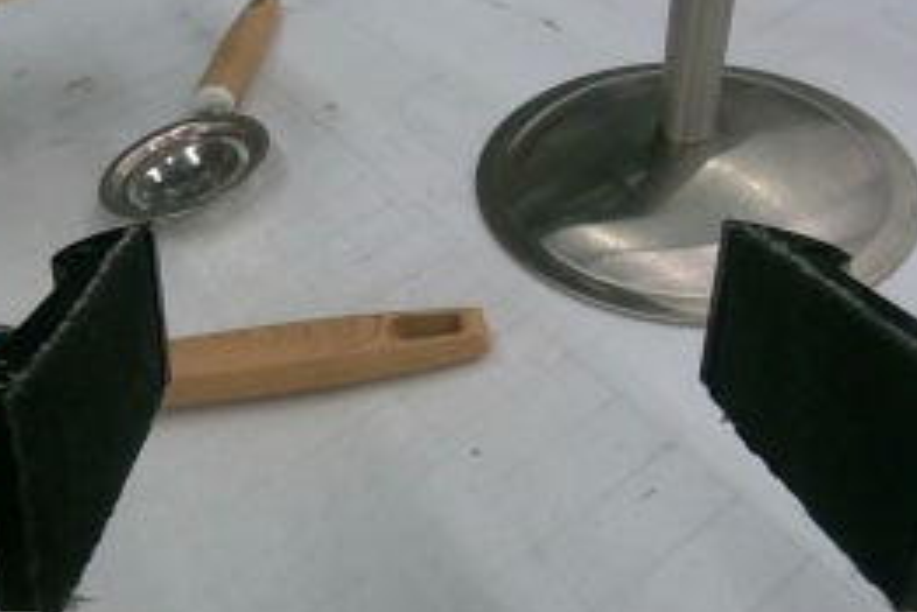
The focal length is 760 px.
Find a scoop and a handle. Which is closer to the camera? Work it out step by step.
Scoop: pixel (201, 155), depth ≈ 32.3 cm
Handle: pixel (309, 354), depth ≈ 22.1 cm
Compare the depths: 22.1 < 32.3
Answer: handle
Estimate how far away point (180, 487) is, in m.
0.215
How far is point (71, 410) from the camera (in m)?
0.075
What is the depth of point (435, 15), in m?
0.406
